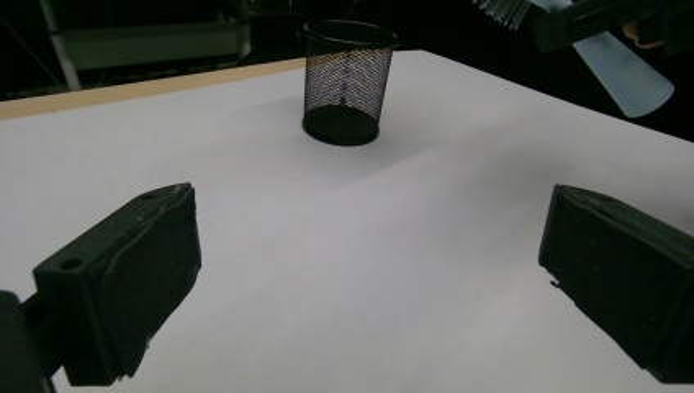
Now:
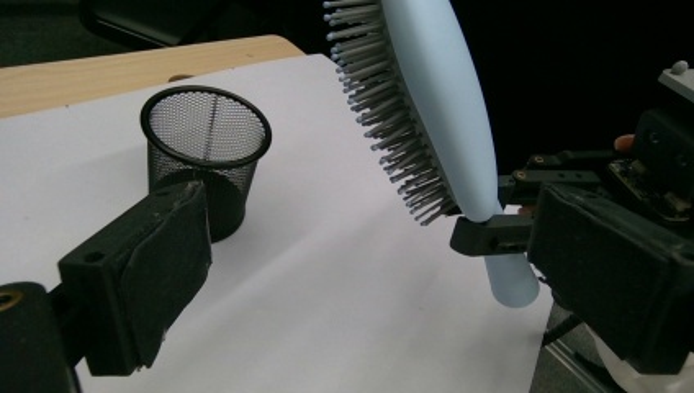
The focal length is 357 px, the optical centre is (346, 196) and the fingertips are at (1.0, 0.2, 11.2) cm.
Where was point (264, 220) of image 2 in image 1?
[397, 133]
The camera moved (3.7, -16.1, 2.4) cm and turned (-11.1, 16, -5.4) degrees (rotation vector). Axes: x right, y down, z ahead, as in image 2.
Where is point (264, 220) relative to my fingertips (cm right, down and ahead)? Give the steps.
Same point in image 1: (397, 133)
Lens distortion: small
With the camera's turn undone = (397, 133) rotated by (11.1, -16, 5.4) degrees = (306, 59)
Shift in y = 59 - 220 = -161 px
Pixels from centre = 59 - 196 = -137 px
Depth = (focal length * move down - pixels from centre * move ahead) / shift = (357 * (-16.1) - (-137) * 2.4) / (-161) = (-5747.7 - (-328.8)) / (-161) = -5418.9 / (-161) = 33.7 cm
Right of the camera = (x - centre x) * depth / focal length = (264 - 346) * 33.7 / 357 = -7.7 cm
Down from the camera = (y - centre y) * depth / focal length = (220 - 196) * 33.7 / 357 = 2.3 cm
From the fingertips = (right, down, depth) - fingertips = (-7.7, 2.3, 33.7) - (1.0, 0.2, 11.2) = (-8.7, 2.1, 22.5) cm
Is that point where the fingertips would close? no
